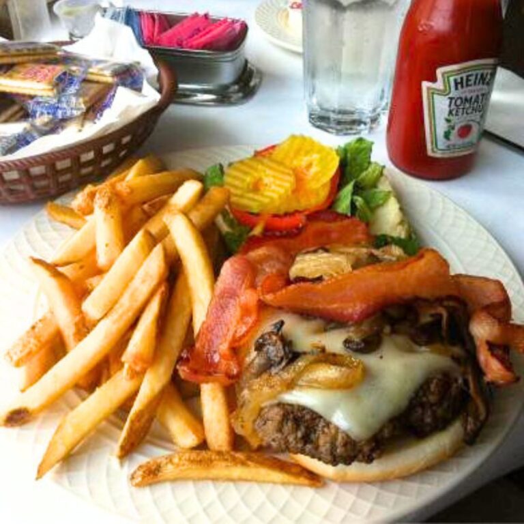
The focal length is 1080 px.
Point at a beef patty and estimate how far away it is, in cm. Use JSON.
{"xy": [347, 449], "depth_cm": 49.2}
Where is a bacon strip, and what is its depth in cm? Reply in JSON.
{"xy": [369, 288], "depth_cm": 52.8}
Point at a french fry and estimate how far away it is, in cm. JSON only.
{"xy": [200, 306], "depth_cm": 56.2}
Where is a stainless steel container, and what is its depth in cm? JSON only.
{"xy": [208, 71], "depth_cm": 82.7}
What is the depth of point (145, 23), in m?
0.841
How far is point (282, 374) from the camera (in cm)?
50.6
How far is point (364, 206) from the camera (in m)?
0.662
